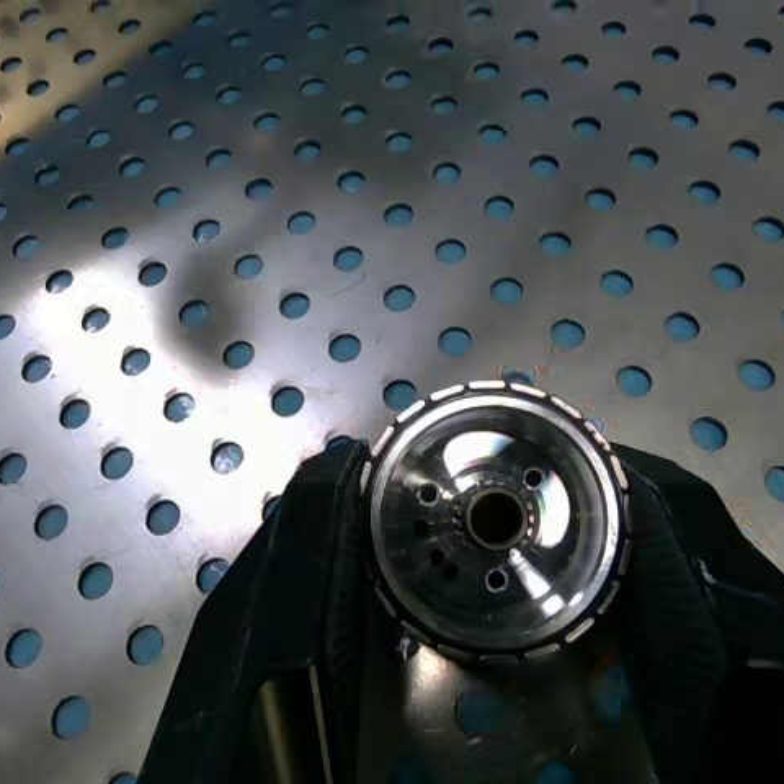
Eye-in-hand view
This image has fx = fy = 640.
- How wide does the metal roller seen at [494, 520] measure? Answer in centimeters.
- Approximately 3.4 centimetres.
